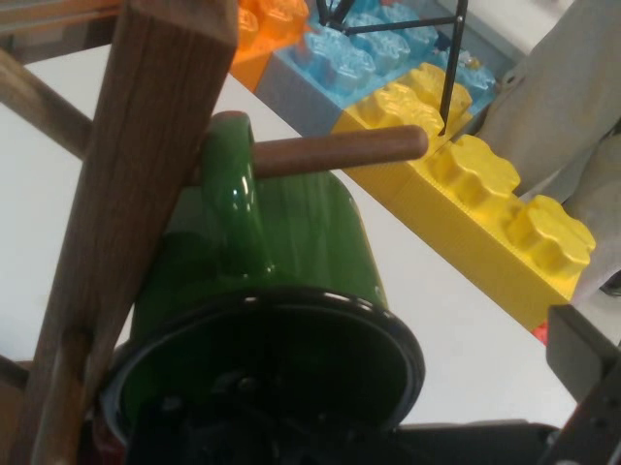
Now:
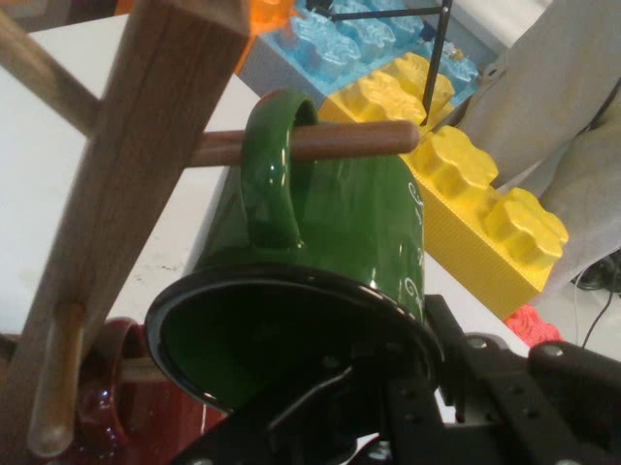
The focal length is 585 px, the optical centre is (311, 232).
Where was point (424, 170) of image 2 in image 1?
[444, 179]
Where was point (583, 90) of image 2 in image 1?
[605, 93]
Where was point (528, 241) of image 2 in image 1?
[554, 249]
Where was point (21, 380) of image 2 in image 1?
[32, 408]
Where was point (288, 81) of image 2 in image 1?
[304, 97]
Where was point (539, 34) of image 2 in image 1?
[556, 39]
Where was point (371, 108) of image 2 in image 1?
[387, 120]
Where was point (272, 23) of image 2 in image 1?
[286, 40]
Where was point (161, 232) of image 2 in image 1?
hidden
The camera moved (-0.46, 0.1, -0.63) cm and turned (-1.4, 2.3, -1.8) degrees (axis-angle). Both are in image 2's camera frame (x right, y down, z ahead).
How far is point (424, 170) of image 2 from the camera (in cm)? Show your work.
Same point in image 1: (444, 179)
Lens distortion: small
Without the rotation = (444, 179) rotated by (1.4, -2.3, 1.8) degrees = (422, 169)
Shift in x = 422 - 424 = -2 px, too small to triangulate
Depth by eye ≈ 88.9 cm
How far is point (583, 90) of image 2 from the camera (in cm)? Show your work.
Same point in image 1: (605, 93)
Lens distortion: small
Without the rotation = (605, 93) rotated by (1.4, -2.3, 1.8) degrees = (582, 89)
Shift in x = 582 - 583 = -1 px, too small to triangulate
Depth by eye ≈ 86.0 cm
